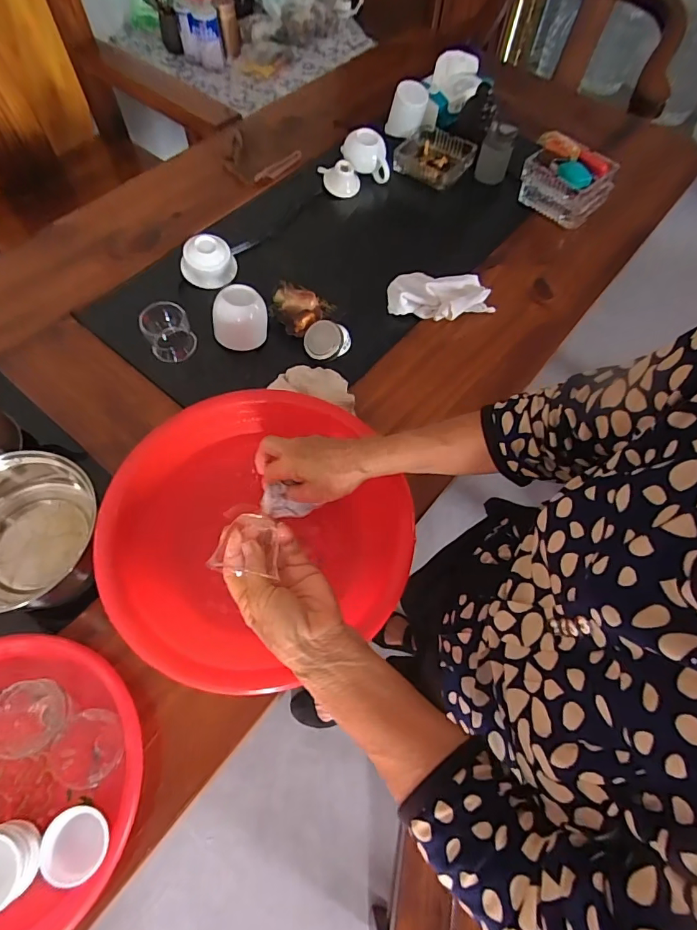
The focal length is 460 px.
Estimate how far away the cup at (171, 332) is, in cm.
64.1
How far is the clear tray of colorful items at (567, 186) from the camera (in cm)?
80.5
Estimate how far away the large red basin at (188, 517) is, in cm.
49.3
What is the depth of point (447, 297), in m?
0.68
